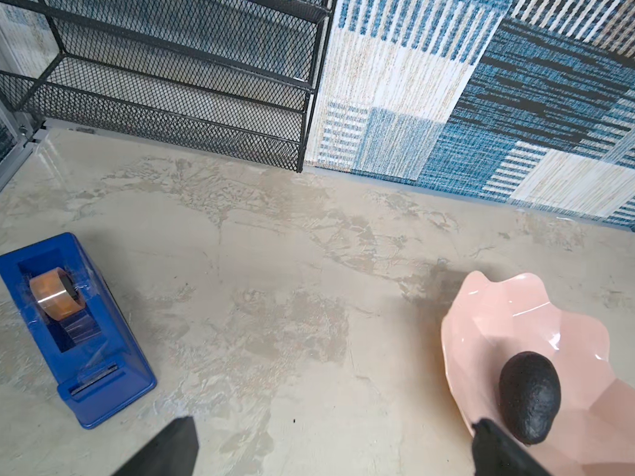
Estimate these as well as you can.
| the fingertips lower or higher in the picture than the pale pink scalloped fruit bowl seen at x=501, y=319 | Lower. |
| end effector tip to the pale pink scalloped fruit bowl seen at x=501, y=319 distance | 39 cm. |
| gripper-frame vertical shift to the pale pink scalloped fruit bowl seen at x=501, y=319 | 16 cm down. |
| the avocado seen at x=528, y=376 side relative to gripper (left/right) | Right. |
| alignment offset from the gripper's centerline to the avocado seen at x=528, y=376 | 21 cm right and 16 cm down. |
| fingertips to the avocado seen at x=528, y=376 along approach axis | 18 cm. |
